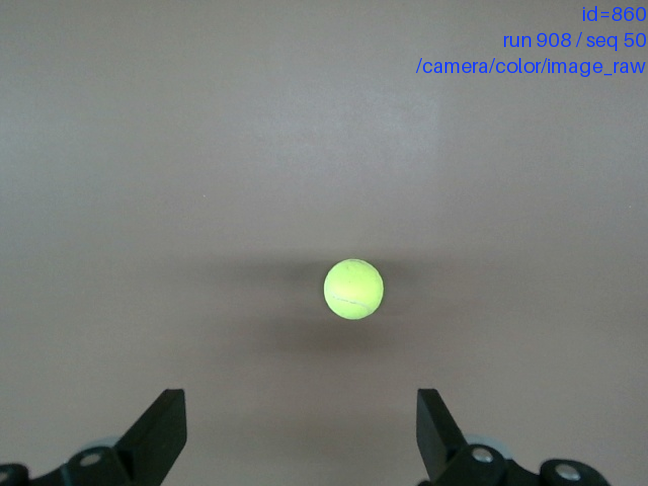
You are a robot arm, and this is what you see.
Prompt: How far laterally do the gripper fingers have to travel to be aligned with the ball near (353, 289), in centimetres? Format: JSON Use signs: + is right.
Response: {"right_cm": 3.8}

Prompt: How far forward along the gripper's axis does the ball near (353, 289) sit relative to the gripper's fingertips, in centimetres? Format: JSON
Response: {"value_cm": 25.1}

